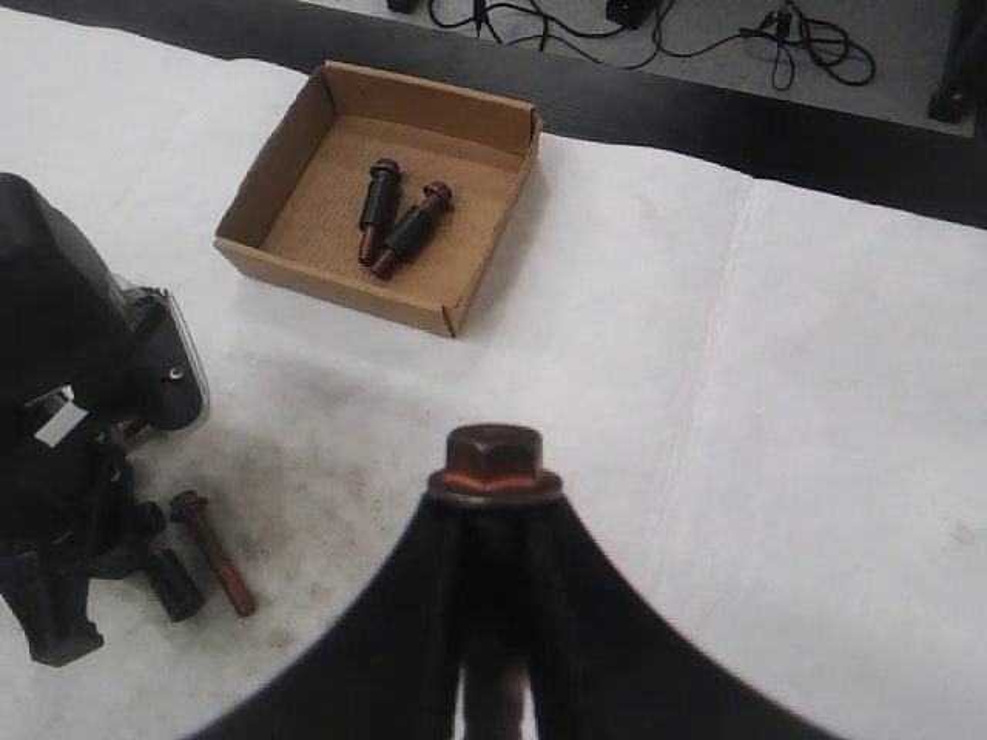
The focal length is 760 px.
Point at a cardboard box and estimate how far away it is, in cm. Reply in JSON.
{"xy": [289, 230], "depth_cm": 50.0}
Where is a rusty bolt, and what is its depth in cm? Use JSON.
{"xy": [495, 469], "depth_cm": 11.2}
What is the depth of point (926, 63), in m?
1.440
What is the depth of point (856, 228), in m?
0.464
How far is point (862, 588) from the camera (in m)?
0.374
